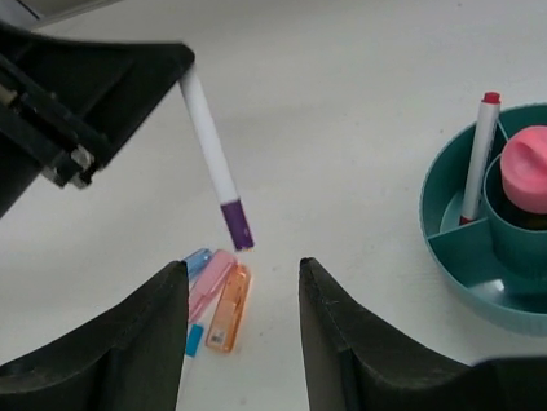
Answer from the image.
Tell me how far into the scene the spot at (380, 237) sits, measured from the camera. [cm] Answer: 46.5
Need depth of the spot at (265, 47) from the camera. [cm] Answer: 63.0
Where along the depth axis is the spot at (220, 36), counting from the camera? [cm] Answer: 68.4
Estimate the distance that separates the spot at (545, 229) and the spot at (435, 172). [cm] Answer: 8.5
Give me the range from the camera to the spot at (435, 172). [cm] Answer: 36.8
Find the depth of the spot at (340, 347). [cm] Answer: 8.3
